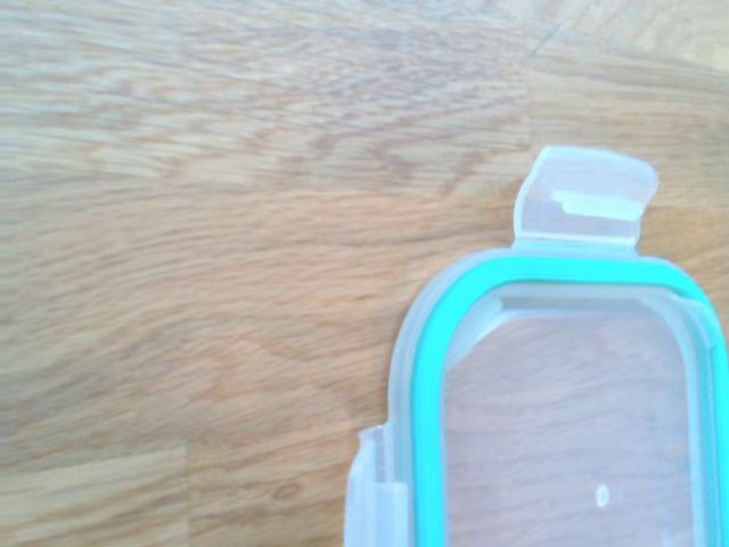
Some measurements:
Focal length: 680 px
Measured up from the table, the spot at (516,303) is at 0.000 meters.
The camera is 0.128 meters above the table.
